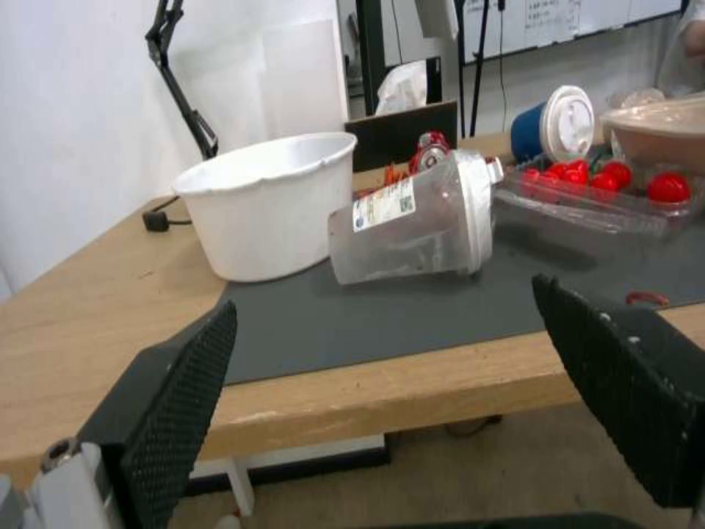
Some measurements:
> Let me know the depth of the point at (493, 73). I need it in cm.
270.4cm
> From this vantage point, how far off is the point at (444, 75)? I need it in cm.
258.4cm
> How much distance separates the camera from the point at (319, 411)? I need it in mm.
234mm
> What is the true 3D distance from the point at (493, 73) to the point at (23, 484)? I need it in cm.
304.2cm
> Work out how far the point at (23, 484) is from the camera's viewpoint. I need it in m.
0.247m
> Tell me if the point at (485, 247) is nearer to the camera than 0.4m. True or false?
true
